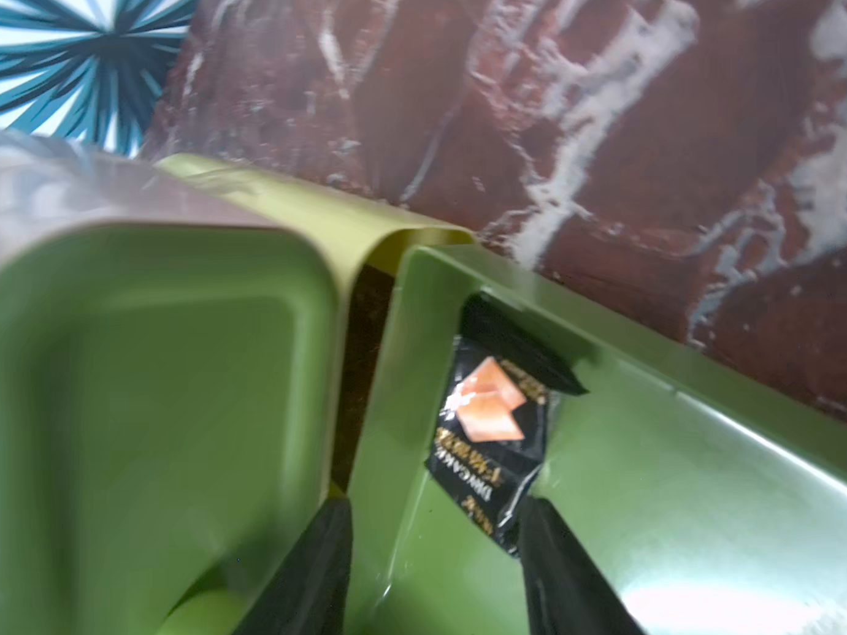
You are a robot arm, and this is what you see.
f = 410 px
Q1. aim check on the black packet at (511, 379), tolerance 50 millimetres
[A] Yes [B] No
A1. A

